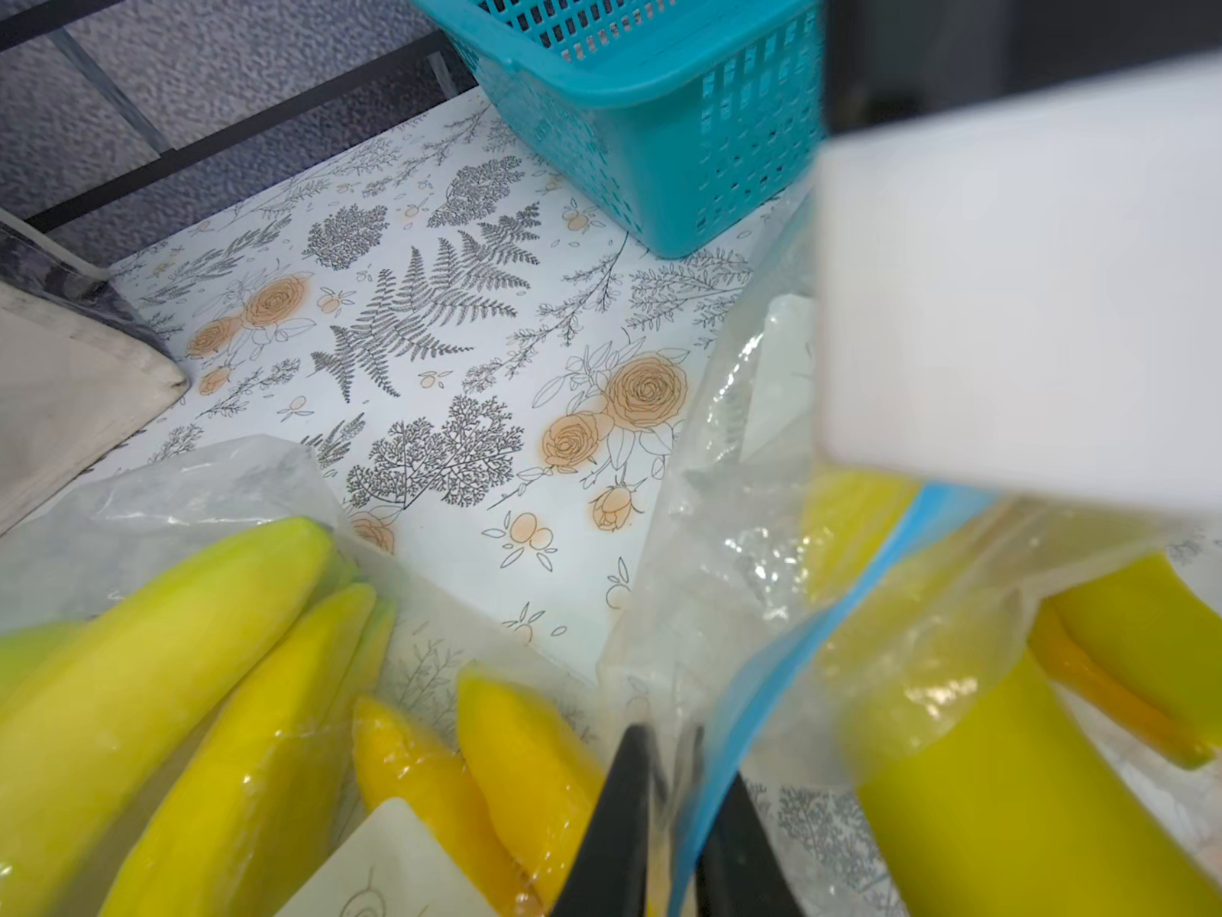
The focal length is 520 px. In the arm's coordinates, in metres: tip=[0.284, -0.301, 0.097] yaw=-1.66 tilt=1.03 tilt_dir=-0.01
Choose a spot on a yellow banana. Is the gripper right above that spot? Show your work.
Yellow banana: at (179, 873)
Where the gripper would land: (701, 767)
Offset right in the picture ≈ -0.116 m
Offset up in the picture ≈ -0.021 m
Picture right, in the arm's axes = (cos(yaw), sin(yaw)) = (cos(-1.66), sin(-1.66)) = (-0.089, -0.996)
Picture up, in the arm's axes = (-sin(yaw), cos(yaw)) = (0.996, -0.089)
Move = offset right · picture right + offset up · picture up = -0.116 · (-0.089, -0.996) + (-0.021) · (0.996, -0.089) = (-0.011, 0.117) m
Goal = tip + move = (0.284, -0.301) + (-0.011, 0.117) = (0.273, -0.184) m
Length of the move = √((-0.011)² + 0.117²) = 0.118 m
Lined up (within 0.02 m)? 0.118 ≥ 0.02, so no
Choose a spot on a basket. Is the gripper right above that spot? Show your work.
Basket: at (664, 97)
Where the gripper would land: (701, 767)
Offset right in the picture ≈ 0.002 m
Offset up in the picture ≈ 0.197 m
Picture right, in the arm's axes = (cos(yaw), sin(yaw)) = (cos(-1.66), sin(-1.66)) = (-0.089, -0.996)
Picture up, in the arm's axes = (-sin(yaw), cos(yaw)) = (0.996, -0.089)
Move = offset right · picture right + offset up · picture up = 0.002 · (-0.089, -0.996) + 0.197 · (0.996, -0.089) = (0.196, -0.020) m
Goal = tip + move = (0.284, -0.301) + (0.196, -0.020) = (0.480, -0.321) m
Length of the move = √(0.196² + (-0.020)²) = 0.197 m
Lined up (within 0.02 m)? 0.197 ≥ 0.02, so no
